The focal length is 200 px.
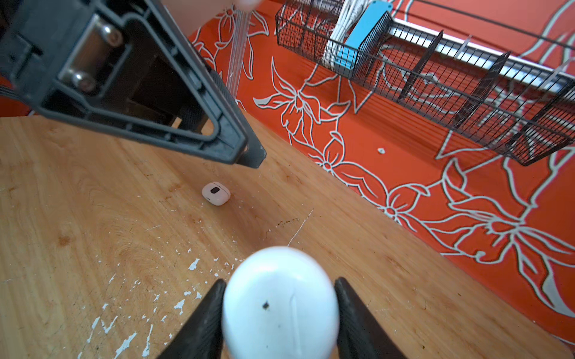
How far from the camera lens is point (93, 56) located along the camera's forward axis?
0.268 feet

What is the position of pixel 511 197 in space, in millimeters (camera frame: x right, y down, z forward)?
(514, 51, 447)

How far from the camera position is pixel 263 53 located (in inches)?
29.06

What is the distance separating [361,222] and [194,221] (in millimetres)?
399

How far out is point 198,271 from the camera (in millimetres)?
305

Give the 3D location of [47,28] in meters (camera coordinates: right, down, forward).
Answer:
(-0.090, -0.053, 0.078)

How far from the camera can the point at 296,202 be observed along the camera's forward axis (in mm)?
499

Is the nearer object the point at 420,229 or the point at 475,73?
the point at 475,73

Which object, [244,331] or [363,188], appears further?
[363,188]

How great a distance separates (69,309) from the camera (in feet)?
0.752

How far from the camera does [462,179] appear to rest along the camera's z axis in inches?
19.31

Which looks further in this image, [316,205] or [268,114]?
[268,114]

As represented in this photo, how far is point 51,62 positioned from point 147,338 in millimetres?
276

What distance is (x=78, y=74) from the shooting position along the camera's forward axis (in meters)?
0.080

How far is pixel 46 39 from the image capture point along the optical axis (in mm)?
78

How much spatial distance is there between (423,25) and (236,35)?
596 millimetres

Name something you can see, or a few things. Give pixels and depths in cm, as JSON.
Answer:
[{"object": "white rounded-square box", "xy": [216, 194], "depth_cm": 40.3}]

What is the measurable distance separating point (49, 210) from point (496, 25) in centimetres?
83.6
